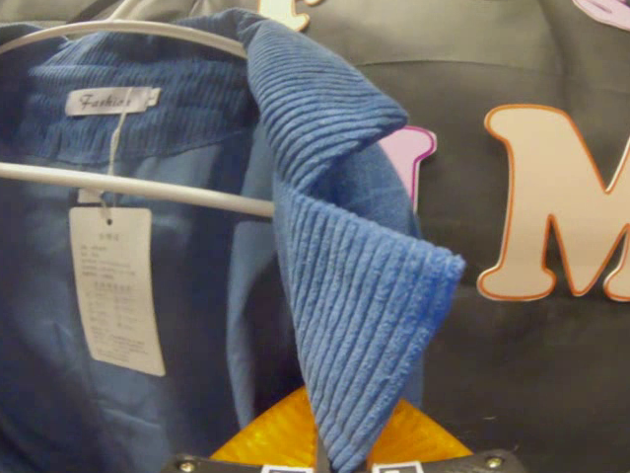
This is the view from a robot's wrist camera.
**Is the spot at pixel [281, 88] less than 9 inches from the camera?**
Yes.

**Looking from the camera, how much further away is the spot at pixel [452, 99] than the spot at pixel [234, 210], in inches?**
It's 9.8 inches deeper.

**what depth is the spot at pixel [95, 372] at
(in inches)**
That's 4.6 inches.

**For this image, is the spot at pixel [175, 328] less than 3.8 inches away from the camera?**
No.

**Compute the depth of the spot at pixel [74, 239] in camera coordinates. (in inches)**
Maybe 4.4 inches.

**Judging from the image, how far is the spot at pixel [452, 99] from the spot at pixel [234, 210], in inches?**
It's about 15.7 inches.

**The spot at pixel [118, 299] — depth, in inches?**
I'd estimate 4.6 inches.

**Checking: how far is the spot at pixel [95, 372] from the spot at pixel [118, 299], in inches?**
Around 2.1 inches, point to point.

